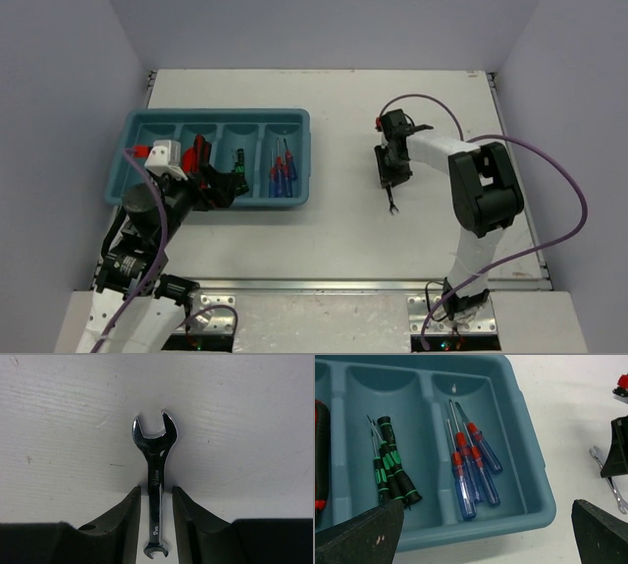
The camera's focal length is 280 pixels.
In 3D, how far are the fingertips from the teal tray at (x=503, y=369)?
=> 355 mm
